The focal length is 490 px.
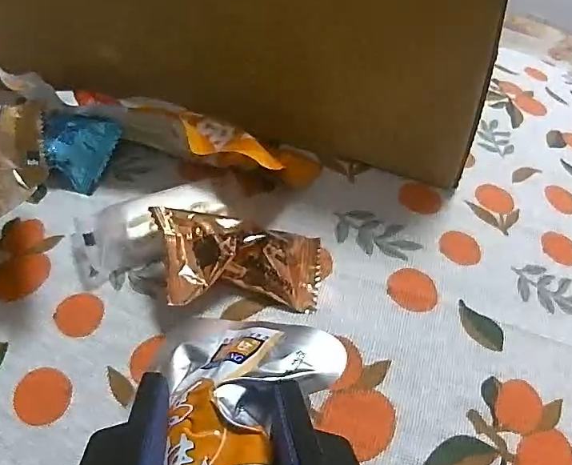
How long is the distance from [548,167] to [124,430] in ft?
0.82

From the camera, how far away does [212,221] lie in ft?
0.56

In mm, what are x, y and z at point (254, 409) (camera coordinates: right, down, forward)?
(-7, 42, 112)

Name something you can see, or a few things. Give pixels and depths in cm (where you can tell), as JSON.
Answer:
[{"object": "copper foil wrapper", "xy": [239, 252], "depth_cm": 16.8}, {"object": "box", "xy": [247, 36], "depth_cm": 20.4}, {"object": "blue packet", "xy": [79, 156], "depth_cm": 21.1}, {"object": "small clear packet", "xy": [111, 232]}, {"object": "orange bag", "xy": [223, 144], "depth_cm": 20.5}]

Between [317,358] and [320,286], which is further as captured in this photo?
[320,286]

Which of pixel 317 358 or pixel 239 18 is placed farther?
pixel 239 18

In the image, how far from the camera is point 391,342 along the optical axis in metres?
0.16

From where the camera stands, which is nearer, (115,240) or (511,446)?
(511,446)

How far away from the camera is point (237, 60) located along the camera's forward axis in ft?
0.70

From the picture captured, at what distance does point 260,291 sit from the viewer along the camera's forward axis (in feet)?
0.57

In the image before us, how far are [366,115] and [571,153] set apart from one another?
145 mm

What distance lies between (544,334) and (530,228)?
5.9 cm

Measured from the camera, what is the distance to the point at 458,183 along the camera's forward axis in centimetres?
21.9

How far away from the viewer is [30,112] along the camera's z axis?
153 mm

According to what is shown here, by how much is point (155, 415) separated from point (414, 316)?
105 millimetres

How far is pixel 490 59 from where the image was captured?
173 mm

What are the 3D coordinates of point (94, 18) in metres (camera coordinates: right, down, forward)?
(-0.094, -0.112, 0.222)

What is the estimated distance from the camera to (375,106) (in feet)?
0.68
